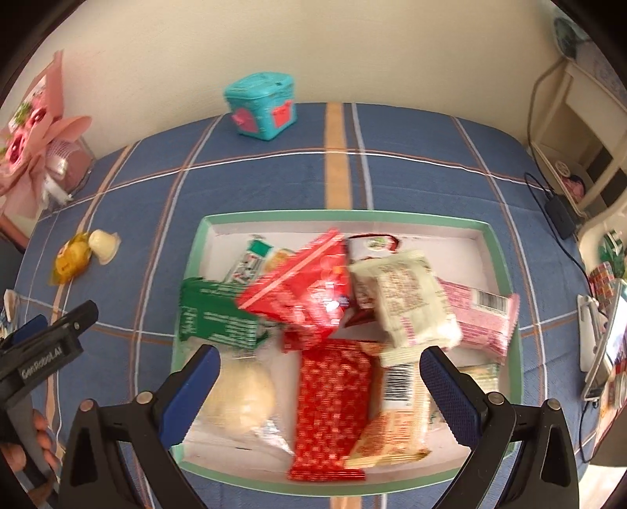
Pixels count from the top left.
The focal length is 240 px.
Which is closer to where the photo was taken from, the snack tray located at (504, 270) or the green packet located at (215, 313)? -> The green packet
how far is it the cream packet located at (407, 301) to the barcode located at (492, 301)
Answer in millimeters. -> 83 mm
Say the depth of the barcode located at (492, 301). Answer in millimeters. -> 158 mm
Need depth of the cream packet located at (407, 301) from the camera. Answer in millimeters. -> 154 mm
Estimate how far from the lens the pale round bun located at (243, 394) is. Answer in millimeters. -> 134 mm
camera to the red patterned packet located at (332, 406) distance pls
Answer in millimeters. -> 160 mm
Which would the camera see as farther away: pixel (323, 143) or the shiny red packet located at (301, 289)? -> Pixel (323, 143)
